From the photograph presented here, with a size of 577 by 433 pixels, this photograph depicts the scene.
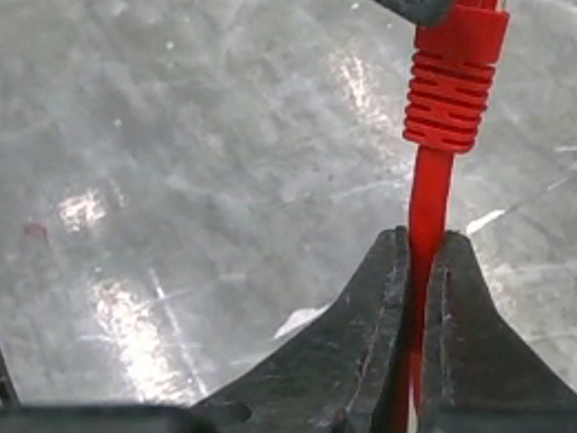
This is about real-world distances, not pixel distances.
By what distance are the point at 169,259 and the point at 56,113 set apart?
92mm

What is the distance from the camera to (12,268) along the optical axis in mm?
404

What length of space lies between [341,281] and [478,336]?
28.1cm

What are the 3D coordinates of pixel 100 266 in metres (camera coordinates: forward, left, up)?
(0.397, 0.078, -0.020)

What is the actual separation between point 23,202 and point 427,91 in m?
0.317

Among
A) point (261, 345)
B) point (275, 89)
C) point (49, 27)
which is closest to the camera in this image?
point (261, 345)

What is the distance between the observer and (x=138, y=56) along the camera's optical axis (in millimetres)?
427

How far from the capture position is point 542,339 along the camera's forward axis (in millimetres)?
353

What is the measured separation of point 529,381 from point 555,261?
11.53 inches

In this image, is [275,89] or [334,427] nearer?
[334,427]

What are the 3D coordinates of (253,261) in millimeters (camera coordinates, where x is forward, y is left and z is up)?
(386, 14, -19)

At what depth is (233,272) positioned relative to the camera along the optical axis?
1.266 ft

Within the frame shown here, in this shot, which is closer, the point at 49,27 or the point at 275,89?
the point at 275,89

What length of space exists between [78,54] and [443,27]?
336 mm

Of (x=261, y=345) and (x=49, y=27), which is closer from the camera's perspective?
(x=261, y=345)

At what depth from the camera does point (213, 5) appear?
0.429 meters

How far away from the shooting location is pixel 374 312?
10.5cm

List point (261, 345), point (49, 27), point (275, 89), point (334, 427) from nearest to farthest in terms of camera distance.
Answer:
point (334, 427) < point (261, 345) < point (275, 89) < point (49, 27)

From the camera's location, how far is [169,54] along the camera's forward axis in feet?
1.394

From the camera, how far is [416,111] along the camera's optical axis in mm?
130

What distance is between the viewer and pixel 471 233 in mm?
372

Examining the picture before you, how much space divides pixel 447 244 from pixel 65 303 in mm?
289

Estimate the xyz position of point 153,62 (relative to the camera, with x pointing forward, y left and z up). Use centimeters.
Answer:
(42.5, 6.2, 7.3)
